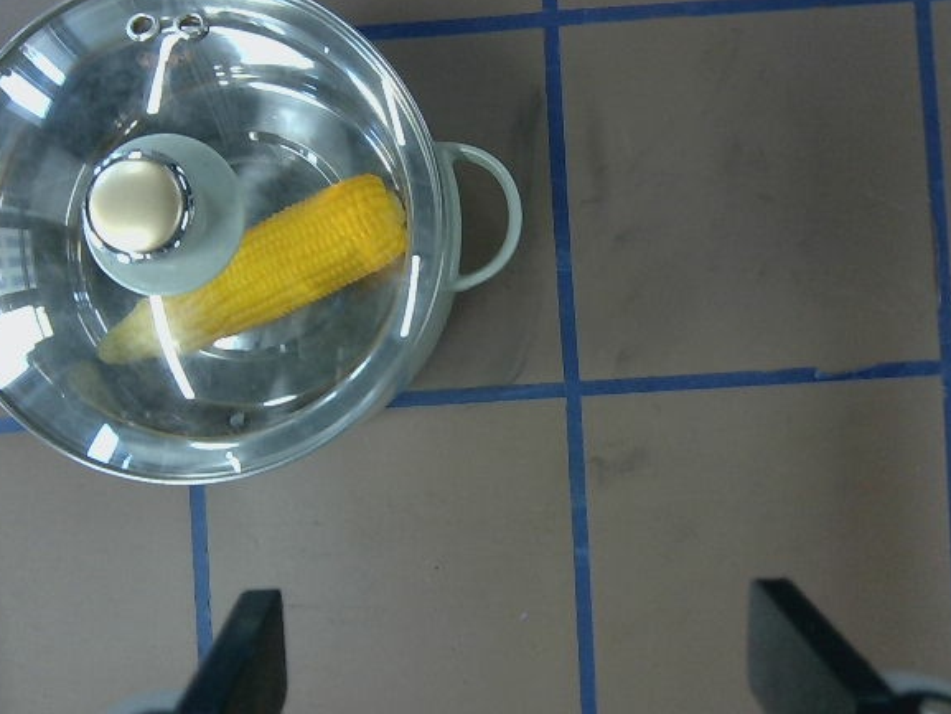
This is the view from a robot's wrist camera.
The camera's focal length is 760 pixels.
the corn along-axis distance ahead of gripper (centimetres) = 24.2
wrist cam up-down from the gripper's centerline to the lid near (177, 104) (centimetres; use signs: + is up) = 15.1
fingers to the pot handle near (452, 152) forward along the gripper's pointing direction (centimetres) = 22.0
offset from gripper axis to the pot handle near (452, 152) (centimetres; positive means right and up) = (-1.3, 11.9)
